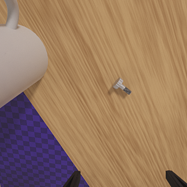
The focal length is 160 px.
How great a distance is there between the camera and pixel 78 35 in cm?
18.0

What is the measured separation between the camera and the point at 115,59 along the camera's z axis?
7.27 inches

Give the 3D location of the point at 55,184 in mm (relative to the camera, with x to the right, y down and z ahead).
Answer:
(-70, 167, 292)

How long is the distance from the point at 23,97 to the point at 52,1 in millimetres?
130

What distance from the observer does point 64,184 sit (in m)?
0.093

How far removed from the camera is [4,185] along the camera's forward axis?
31.3cm

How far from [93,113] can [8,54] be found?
0.127m

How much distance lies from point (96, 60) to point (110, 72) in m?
0.022

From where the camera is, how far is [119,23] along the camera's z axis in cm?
16.9

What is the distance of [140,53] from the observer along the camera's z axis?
178 millimetres

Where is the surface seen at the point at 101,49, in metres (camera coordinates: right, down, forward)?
(0.010, -0.052, 0.182)

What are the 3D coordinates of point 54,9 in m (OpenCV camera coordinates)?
(-0.042, -0.091, 0.172)

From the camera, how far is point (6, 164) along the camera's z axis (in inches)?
11.31

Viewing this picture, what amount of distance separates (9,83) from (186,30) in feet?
0.590

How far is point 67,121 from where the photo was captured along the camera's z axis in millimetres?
231

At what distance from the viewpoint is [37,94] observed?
219 millimetres
